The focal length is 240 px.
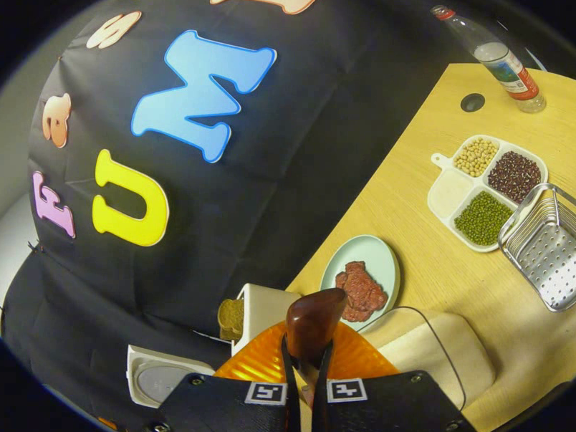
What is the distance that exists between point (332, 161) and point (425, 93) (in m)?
0.33

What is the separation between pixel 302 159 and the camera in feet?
1.74

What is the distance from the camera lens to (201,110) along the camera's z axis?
0.47 m

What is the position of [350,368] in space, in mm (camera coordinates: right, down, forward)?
(26, 75, 77)

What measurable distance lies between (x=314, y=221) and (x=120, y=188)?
60.7 centimetres

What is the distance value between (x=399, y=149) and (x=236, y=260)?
1.884 ft

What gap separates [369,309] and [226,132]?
51.7 centimetres

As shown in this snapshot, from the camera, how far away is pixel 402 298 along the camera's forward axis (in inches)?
11.96

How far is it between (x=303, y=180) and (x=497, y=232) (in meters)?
0.44

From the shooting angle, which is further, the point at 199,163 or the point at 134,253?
the point at 134,253

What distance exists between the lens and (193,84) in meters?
0.43

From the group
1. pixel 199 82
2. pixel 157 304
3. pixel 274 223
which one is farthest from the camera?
pixel 157 304

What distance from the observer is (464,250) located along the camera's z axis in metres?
0.24

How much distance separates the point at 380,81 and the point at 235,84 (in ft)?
1.10

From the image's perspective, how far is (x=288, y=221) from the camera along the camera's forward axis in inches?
24.45

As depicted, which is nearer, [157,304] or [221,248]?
[221,248]

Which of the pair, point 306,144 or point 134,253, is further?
point 134,253

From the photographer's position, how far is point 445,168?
309 mm

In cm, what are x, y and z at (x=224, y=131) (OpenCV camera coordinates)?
(-15.2, -22.6, 49.8)

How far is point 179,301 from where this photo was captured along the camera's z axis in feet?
2.57

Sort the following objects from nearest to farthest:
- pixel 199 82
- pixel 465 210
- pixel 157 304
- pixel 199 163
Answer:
pixel 465 210 → pixel 199 82 → pixel 199 163 → pixel 157 304

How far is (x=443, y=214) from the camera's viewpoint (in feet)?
0.94

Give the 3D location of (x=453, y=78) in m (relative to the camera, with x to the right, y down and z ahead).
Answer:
(0.370, -0.367, 0.328)
